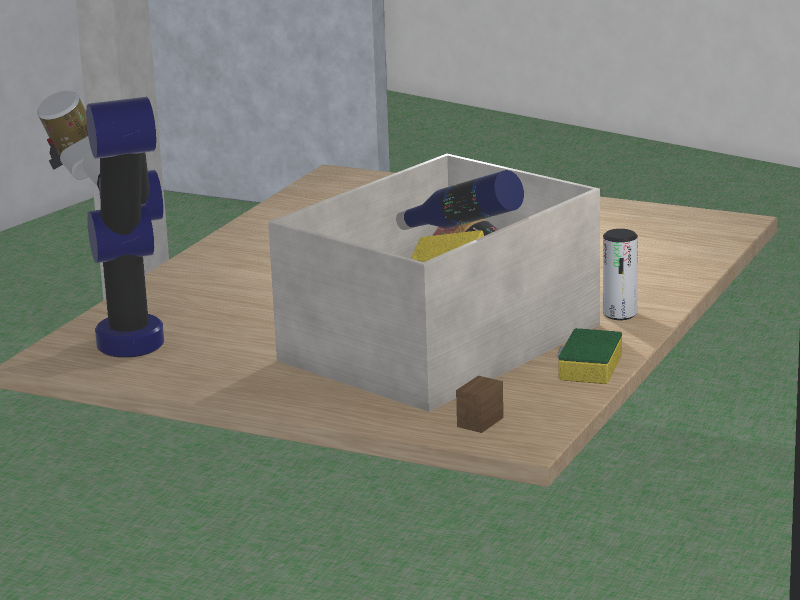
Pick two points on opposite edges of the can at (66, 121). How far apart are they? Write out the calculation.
Actual span ~ 8.9 cm
Opposite edges: (52, 94), (77, 141)
Span in pixels = sqrt((77 - 52)**2 + (141 - 94)**2) = 53 px
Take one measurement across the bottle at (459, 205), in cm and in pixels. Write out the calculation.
Actual span ~ 5.9 cm
Opposite edges: (454, 185), (465, 223)
Span in pixels = sqrt((465 - 454)**2 + (223 - 185)**2) = 40 px
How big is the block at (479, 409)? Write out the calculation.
Actual span ~ 8.0 cm
Opposite edges: (478, 376), (480, 432)
Span in pixels = sqrt((480 - 478)**2 + (432 - 376)**2) = 56 px
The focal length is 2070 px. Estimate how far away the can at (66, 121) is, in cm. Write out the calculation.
Depth = focal length * actual span / span in pixels = 2070 * 8.9 / 53 = 347.6 cm
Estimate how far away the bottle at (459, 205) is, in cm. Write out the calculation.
Depth = focal length * actual span / span in pixels = 2070 * 5.9 / 40 = 305.3 cm
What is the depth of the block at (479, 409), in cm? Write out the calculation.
Depth = focal length * actual span / span in pixels = 2070 * 8.0 / 56 = 295.7 cm
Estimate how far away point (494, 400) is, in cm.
284.5
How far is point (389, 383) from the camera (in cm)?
294.0
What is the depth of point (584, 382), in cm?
297.8
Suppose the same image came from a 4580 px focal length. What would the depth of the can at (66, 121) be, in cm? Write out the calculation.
Depth = focal length * actual span / span in pixels = 4580 * 8.9 / 53 = 769.1 cm
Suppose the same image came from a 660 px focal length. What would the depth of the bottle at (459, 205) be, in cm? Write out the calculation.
Depth = focal length * actual span / span in pixels = 660 * 5.9 / 40 = 97.4 cm
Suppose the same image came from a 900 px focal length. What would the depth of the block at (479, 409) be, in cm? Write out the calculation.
Depth = focal length * actual span / span in pixels = 900 * 8.0 / 56 = 128.6 cm
